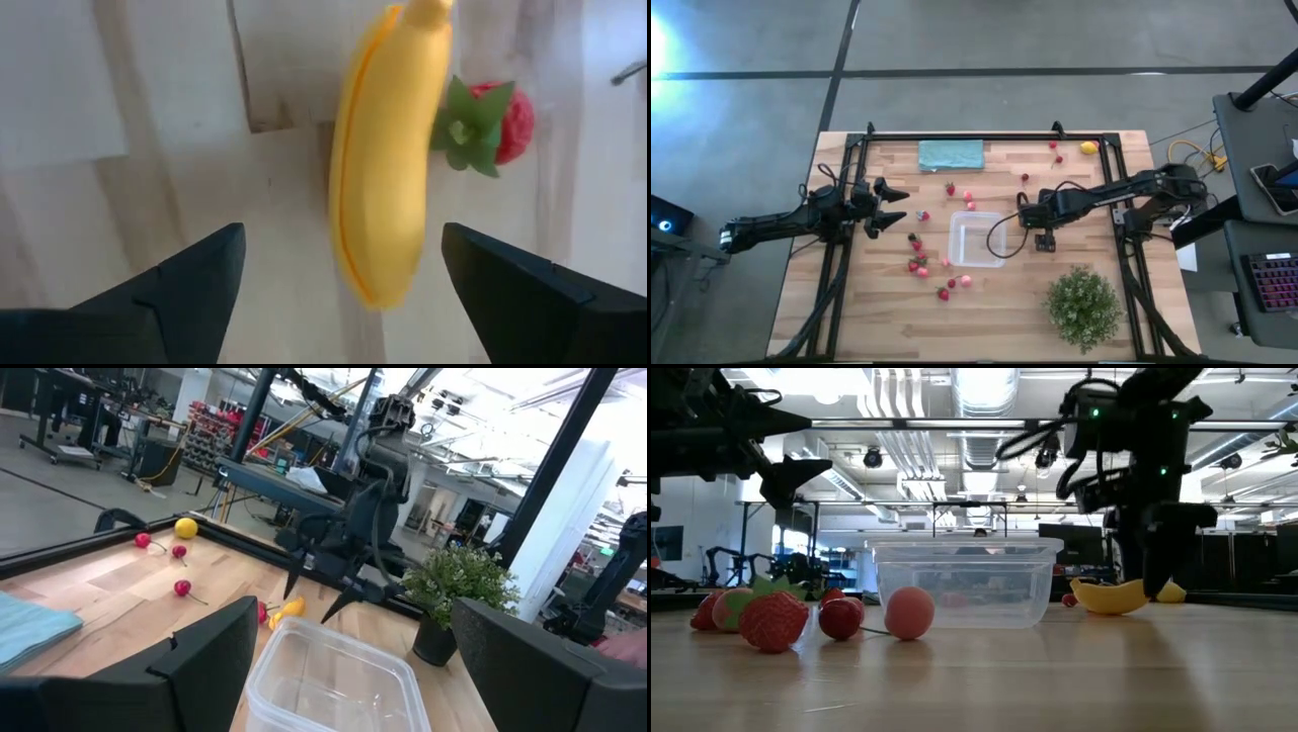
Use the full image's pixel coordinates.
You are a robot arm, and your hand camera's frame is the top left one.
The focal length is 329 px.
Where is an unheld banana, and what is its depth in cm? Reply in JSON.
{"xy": [389, 161], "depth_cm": 9.7}
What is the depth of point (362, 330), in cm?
15.2
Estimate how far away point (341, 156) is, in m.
0.105
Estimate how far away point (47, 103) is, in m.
0.110
